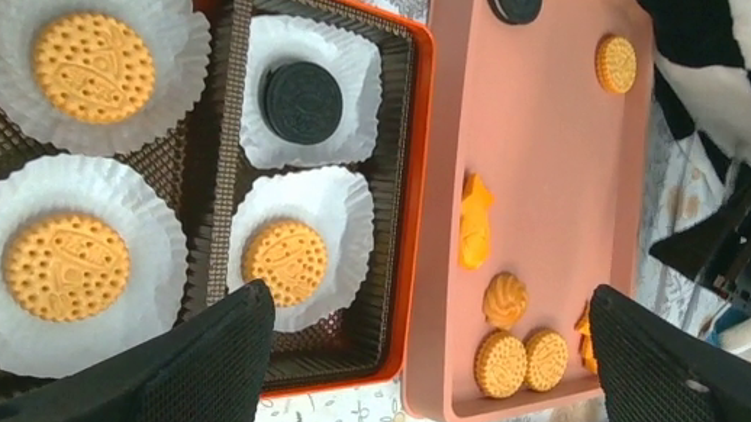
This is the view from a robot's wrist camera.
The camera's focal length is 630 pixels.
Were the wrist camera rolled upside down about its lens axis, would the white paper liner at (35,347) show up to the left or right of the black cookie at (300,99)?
right
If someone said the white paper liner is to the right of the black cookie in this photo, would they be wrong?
yes
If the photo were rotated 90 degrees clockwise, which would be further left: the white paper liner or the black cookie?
the white paper liner
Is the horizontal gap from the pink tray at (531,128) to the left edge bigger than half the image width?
yes
